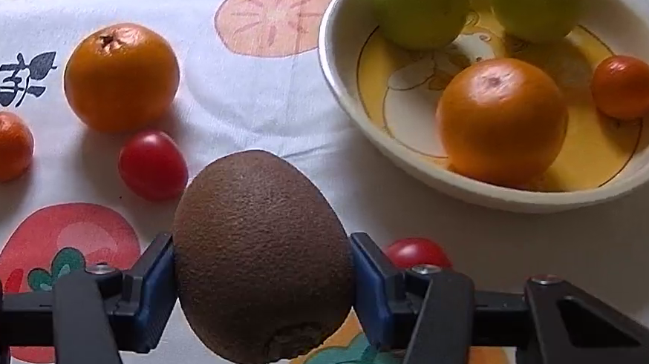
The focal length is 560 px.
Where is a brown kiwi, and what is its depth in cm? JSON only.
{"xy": [262, 250], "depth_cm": 11.7}
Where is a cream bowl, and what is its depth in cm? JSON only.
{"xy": [340, 73], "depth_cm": 26.6}
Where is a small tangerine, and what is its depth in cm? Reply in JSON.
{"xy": [622, 87], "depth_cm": 23.3}
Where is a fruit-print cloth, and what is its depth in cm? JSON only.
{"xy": [585, 250], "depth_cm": 20.9}
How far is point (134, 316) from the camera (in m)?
0.09
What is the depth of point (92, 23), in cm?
37.2
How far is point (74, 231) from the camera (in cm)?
25.0
